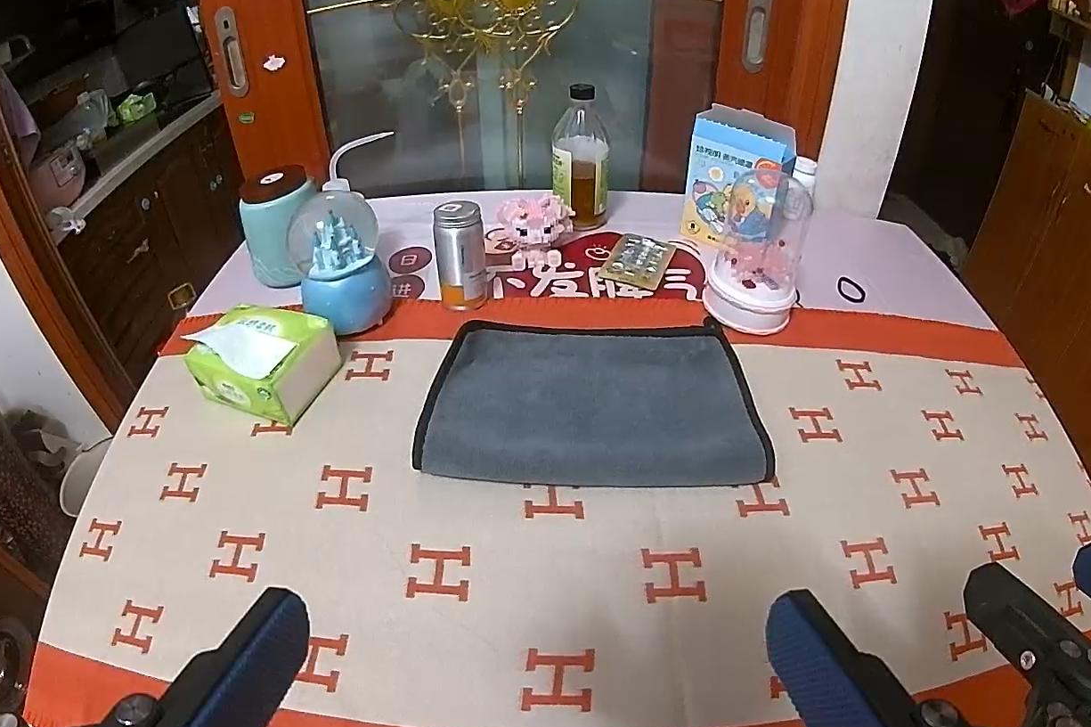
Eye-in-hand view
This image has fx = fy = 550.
Any patterned tablecloth in view? Reply YES or NO. YES
At which pixel can you see a pink toy, and how far away, in meters? If it isn't there, say "can't see it". (532, 219), 0.60 m
Find a snow globe. Give the pixel, then the depth in meters. If it isn't there, say "can't see it". (345, 273), 0.52 m
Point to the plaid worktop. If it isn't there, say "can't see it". can't see it
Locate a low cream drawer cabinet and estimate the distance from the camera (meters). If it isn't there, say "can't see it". can't see it
Find a blister pack. Give the pixel, then the depth in meters. If it isn't there, say "can't see it". (639, 259), 0.65 m
